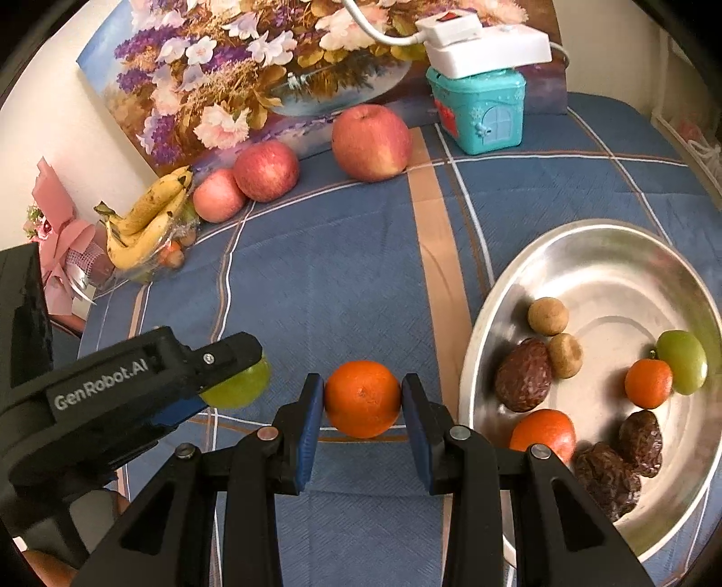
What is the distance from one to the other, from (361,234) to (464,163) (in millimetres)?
122

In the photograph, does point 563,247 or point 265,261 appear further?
point 265,261

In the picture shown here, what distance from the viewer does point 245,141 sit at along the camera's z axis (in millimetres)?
286

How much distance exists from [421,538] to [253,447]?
0.437ft

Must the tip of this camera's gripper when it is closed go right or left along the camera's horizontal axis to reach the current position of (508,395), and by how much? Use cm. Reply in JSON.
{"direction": "right", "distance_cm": 7.5}

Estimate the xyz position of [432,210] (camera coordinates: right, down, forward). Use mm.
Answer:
(57, -79, 205)

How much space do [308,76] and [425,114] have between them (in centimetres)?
13.9

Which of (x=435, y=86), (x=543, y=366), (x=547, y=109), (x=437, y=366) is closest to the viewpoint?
(x=543, y=366)

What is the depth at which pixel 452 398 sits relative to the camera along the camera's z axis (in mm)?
153

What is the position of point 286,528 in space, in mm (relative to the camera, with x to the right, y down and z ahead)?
(-54, 159, 150)

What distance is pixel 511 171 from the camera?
0.649ft

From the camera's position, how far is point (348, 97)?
0.797 ft

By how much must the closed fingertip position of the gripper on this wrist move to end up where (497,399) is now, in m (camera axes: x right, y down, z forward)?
(0.075, 0.013, 0.004)

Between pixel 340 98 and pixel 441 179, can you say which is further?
pixel 340 98

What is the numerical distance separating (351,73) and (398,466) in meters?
0.357

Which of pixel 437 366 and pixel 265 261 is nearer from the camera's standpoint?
pixel 437 366

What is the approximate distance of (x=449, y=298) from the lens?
175mm

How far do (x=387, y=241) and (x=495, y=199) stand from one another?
0.095 metres

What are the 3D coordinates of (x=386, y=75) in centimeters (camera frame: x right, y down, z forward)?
(2.8, -25.2, 21.7)

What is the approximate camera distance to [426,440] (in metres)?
0.076

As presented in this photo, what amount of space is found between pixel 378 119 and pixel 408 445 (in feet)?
0.820

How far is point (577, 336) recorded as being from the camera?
13.8 centimetres

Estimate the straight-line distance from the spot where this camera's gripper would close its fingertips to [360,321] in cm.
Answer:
6.9

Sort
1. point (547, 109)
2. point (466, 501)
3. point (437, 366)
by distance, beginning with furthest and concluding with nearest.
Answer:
1. point (547, 109)
2. point (437, 366)
3. point (466, 501)

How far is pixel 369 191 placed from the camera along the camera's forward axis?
9.43 inches

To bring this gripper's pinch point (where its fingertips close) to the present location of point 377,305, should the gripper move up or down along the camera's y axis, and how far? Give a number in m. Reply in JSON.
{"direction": "up", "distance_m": 0.040}

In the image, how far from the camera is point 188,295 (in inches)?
11.08
